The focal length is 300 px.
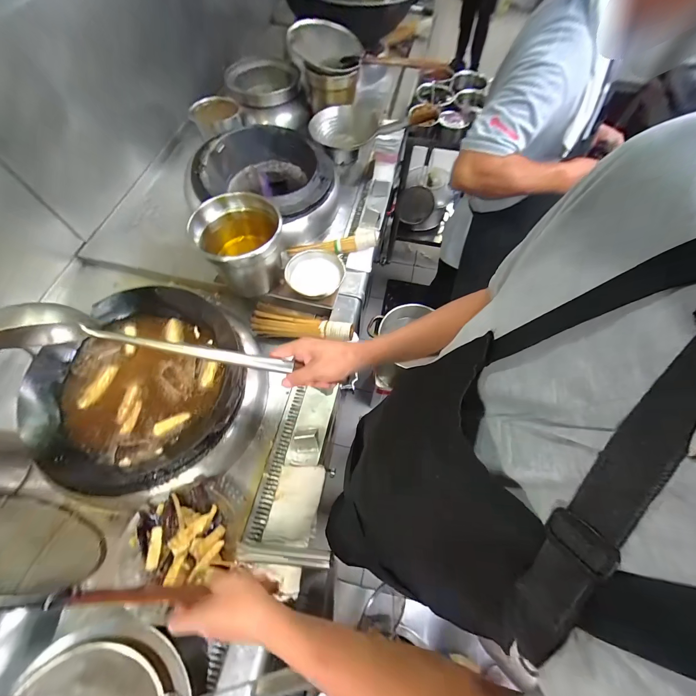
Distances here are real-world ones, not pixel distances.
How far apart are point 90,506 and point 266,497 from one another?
377 millimetres

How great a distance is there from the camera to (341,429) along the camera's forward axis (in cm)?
151.7

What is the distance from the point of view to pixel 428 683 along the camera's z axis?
1.025 feet

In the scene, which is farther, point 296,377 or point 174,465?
point 174,465

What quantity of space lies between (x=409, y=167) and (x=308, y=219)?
984 mm

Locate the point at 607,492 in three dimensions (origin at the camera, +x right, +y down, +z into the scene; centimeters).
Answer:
(13.0, 7.2, 15.2)

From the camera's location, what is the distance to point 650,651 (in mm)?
129

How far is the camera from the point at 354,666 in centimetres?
33.1

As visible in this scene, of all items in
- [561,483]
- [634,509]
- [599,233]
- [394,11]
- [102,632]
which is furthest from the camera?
[394,11]

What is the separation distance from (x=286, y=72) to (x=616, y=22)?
51.00 inches

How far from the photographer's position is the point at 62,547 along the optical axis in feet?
1.97

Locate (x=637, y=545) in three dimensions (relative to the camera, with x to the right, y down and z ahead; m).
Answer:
(0.135, 0.092, 0.141)

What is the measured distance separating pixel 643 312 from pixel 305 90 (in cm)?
170.9

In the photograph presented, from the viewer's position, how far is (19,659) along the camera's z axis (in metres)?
0.59

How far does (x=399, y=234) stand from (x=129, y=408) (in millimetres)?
1552

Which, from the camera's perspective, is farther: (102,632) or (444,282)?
(444,282)

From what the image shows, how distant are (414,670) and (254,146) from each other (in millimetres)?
1456

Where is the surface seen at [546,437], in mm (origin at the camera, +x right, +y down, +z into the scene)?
(122, 55, 185)

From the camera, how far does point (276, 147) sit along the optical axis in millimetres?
1173

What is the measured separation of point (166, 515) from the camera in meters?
0.65

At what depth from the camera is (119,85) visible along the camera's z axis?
105.5 centimetres

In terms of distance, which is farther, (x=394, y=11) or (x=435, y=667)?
(x=394, y=11)

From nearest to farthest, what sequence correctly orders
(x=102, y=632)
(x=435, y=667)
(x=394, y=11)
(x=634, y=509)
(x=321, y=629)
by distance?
(x=634, y=509) → (x=435, y=667) → (x=321, y=629) → (x=102, y=632) → (x=394, y=11)
